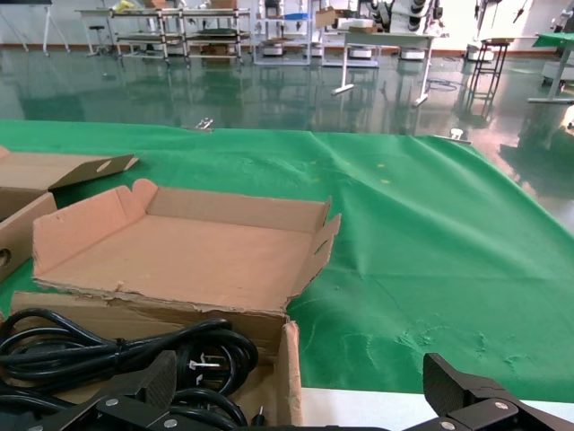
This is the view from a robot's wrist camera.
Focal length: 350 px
Operator: Which one is more distant from the lens: the spot at (x=463, y=190) or the spot at (x=214, y=356)?
Robot: the spot at (x=463, y=190)
Operator: Which one is more distant from the lens: the spot at (x=465, y=316) or the spot at (x=93, y=69)?
Robot: the spot at (x=93, y=69)
Operator: Which one is more distant from the lens: the spot at (x=97, y=180) or the spot at (x=62, y=79)?
Robot: the spot at (x=62, y=79)
Operator: Report the depth value at the spot at (x=545, y=126). No need to be exact.
Robot: 2718 mm
Operator: The spot at (x=465, y=316) to the spot at (x=93, y=69), how far? No need to be exact.
Robot: 5143 mm
Operator: Compute the norm of the vector from the spot at (x=97, y=180) to the spot at (x=545, y=126). No need to be exact.
Robot: 3245 mm
